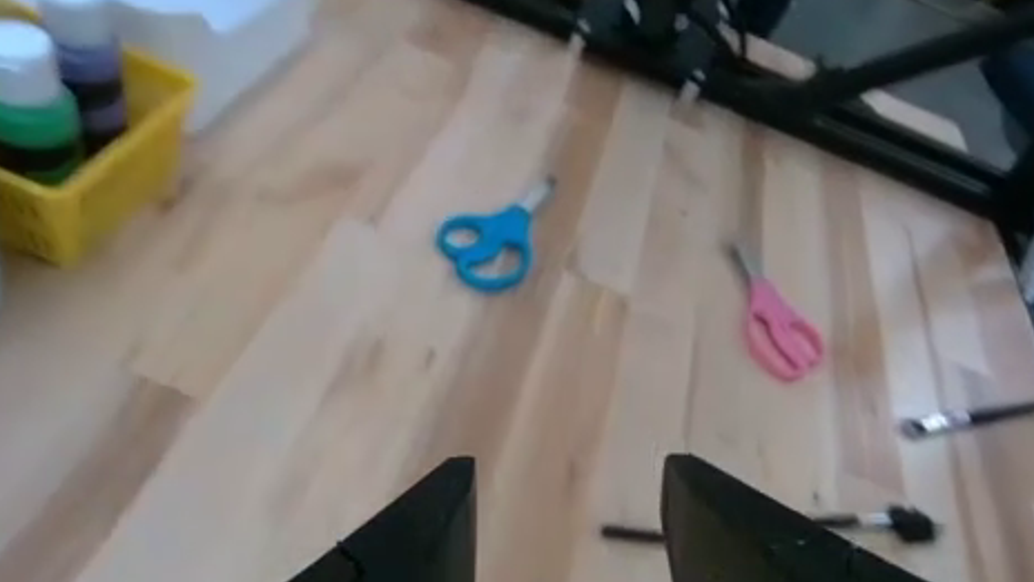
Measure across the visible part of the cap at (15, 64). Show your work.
Actual size ≈ 3.2 cm
Opposite edges: (6, 20), (24, 105)
Apparent size = √((24 − 6)² + (105 − 20)²) = 87 px
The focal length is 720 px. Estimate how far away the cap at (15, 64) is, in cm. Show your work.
Depth = focal length × actual size ÷ apparent size = 720 × 3.2 ÷ 87 = 26.5 cm
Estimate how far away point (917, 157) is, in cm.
65.8
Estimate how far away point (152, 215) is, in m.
0.375
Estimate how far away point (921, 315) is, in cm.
52.2
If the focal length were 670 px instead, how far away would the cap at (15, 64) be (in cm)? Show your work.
Depth = focal length × actual size ÷ apparent size = 670 × 3.2 ÷ 87 = 24.6 cm
